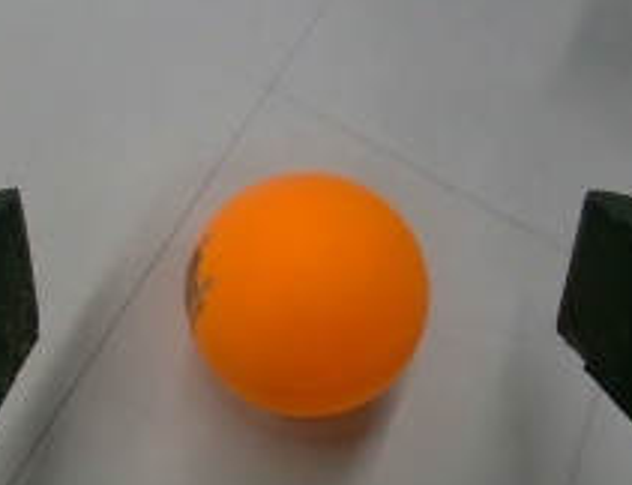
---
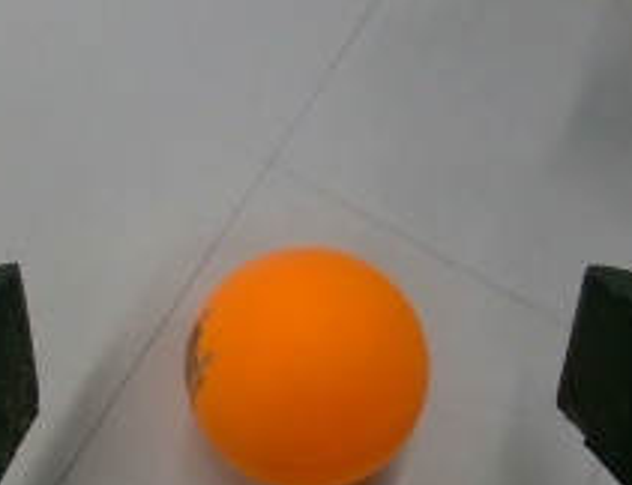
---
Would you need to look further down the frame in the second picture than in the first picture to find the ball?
yes
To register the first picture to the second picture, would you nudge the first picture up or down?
down
